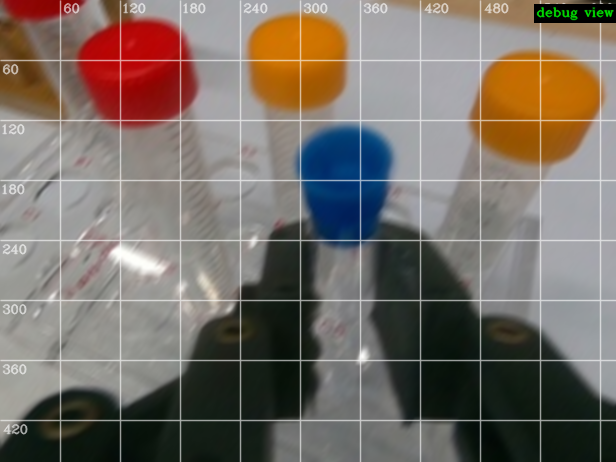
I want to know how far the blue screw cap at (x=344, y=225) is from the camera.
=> 74 millimetres.
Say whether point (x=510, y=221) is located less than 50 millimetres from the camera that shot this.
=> No.
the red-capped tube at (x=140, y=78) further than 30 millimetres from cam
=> Yes.
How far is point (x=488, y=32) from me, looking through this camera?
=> 320 millimetres.
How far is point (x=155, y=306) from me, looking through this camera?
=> 117 millimetres.
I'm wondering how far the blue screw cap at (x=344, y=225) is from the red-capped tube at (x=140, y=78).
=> 44 millimetres.
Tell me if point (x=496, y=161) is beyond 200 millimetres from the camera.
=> No.
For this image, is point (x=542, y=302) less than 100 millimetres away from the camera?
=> No.
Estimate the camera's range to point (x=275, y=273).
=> 81 millimetres.
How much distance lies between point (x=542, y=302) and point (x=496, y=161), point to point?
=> 124 millimetres.
